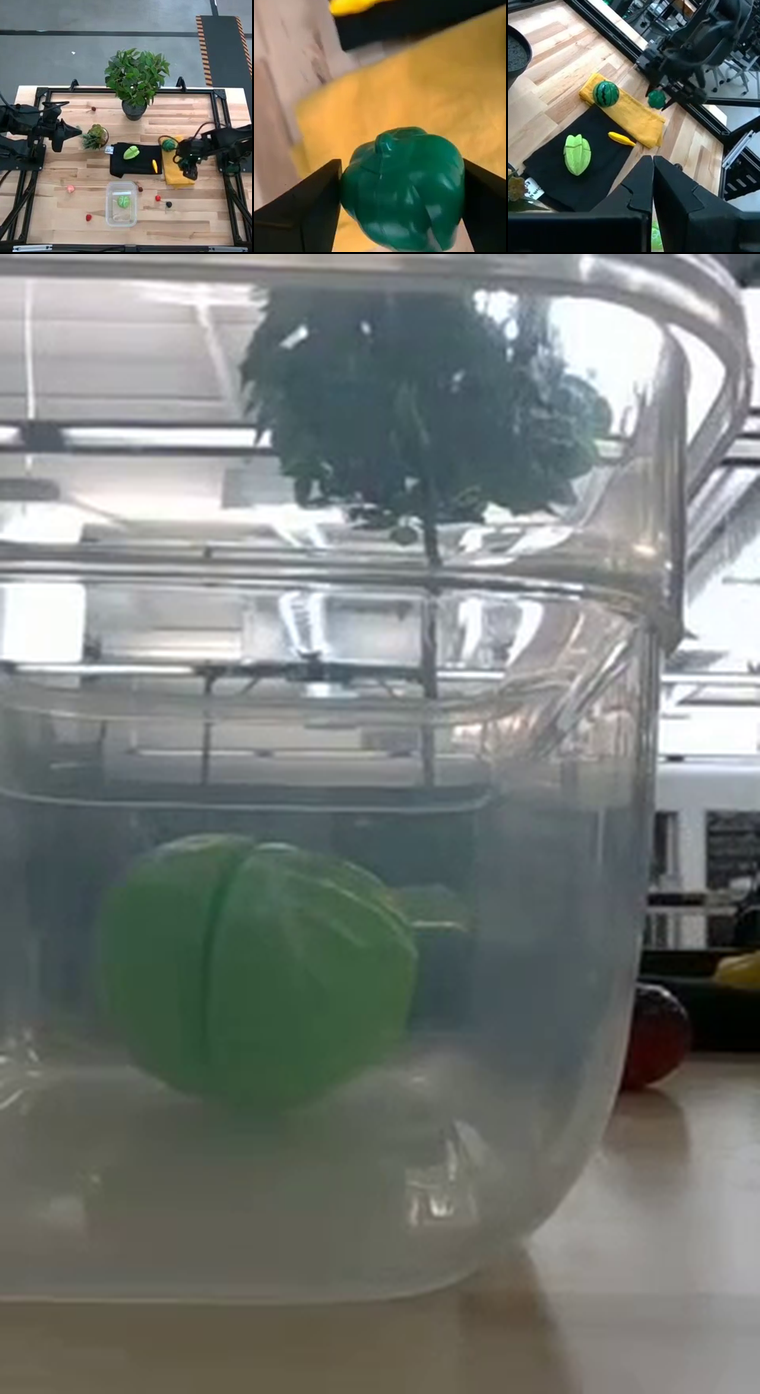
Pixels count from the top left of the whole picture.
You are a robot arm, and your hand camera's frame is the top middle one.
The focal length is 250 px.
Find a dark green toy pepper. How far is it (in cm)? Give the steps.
Location: (404, 192)
Endpoints: (347, 167), (461, 213)
Size in pixels = sqrt((461 - 347)**2 + (213 - 167)**2) = 123 px
Actual size ~ 4.3 cm
Distance from the camera = focal length * actual size / size in pixels = 250 * 4.3 / 123 = 8.7 cm
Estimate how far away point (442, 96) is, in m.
0.164
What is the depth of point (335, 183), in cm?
8.9
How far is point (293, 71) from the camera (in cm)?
19.7
